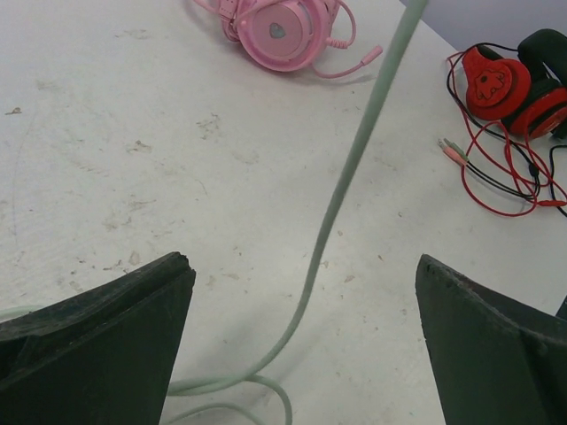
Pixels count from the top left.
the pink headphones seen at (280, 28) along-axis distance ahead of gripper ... 0.320 meters
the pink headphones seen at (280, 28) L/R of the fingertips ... Left
